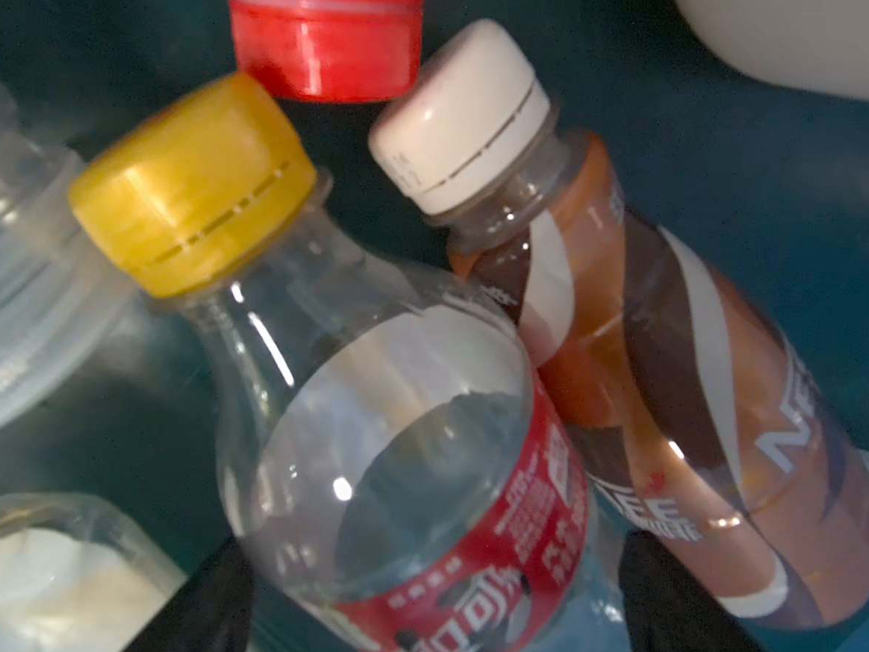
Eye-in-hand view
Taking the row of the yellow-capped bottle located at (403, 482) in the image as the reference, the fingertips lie below it.
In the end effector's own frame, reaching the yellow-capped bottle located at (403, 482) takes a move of 3 mm to the left, 29 mm up and 8 mm back.
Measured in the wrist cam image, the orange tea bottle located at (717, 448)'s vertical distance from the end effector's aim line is 13 mm up.
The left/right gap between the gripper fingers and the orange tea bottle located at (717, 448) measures 61 mm to the right.
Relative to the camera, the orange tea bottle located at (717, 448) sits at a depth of 102 mm.
